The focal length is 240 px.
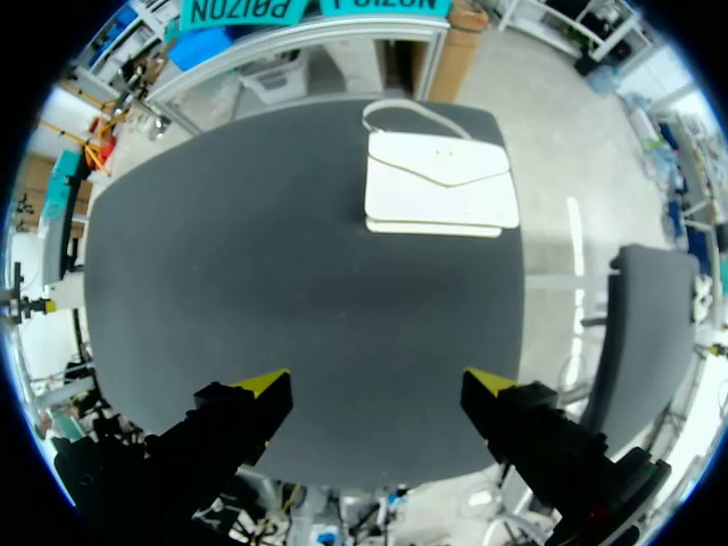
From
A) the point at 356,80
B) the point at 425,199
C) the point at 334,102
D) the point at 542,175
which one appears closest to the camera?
the point at 425,199

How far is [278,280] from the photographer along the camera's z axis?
0.328 meters

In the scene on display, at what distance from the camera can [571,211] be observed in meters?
1.034

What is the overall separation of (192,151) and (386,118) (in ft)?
1.259

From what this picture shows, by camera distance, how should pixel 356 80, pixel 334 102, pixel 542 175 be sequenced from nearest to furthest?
1. pixel 334 102
2. pixel 356 80
3. pixel 542 175

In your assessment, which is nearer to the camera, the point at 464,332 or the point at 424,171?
the point at 424,171

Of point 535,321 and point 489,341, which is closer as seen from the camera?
point 489,341

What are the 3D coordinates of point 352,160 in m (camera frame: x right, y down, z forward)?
(-0.035, -0.182, 0.327)

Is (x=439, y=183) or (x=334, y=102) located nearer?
(x=439, y=183)

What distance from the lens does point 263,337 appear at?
32.8 centimetres

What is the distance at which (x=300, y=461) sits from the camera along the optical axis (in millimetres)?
329

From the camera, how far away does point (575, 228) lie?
3.397ft

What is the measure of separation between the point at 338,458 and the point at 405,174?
1.457 feet

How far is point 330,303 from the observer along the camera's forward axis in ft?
1.076

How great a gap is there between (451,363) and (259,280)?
0.305 metres

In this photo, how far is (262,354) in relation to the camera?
32.8cm

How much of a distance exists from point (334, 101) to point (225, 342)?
0.443 m

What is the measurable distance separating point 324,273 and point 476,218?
210 millimetres

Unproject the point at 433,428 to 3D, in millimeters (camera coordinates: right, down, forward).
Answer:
(93, 232, 328)

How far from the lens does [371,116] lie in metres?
0.326

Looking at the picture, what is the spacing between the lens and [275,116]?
326 mm

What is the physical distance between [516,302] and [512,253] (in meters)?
0.076

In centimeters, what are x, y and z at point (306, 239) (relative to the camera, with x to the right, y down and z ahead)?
(-9.8, -6.1, 32.7)
